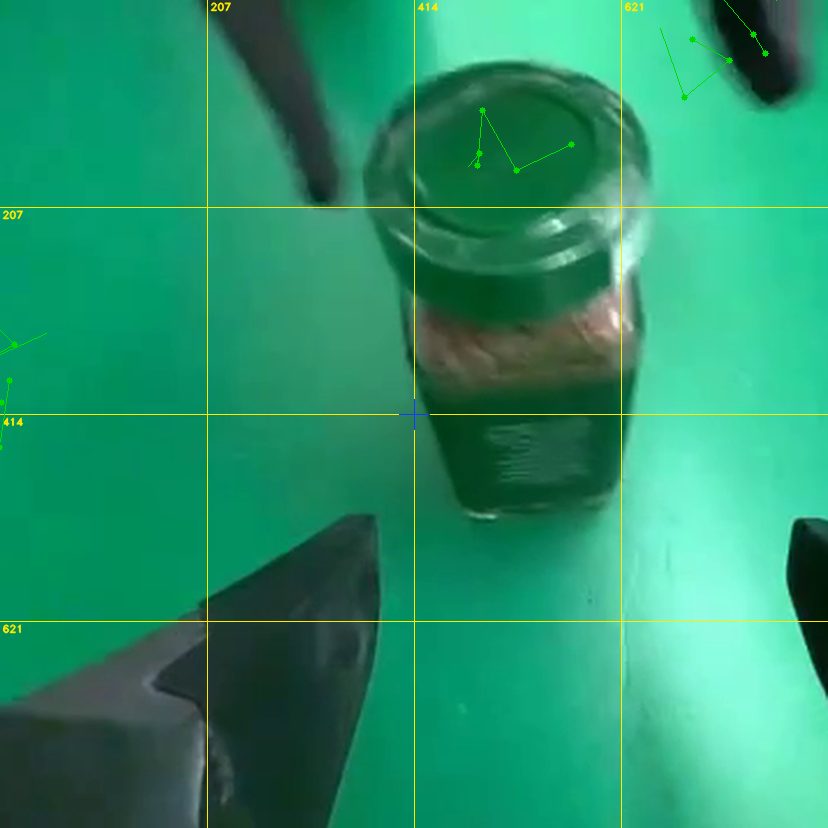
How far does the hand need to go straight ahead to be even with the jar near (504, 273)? about 1.3 cm
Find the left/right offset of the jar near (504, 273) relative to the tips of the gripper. 1.3 cm left
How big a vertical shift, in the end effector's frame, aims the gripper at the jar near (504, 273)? 3.7 cm up
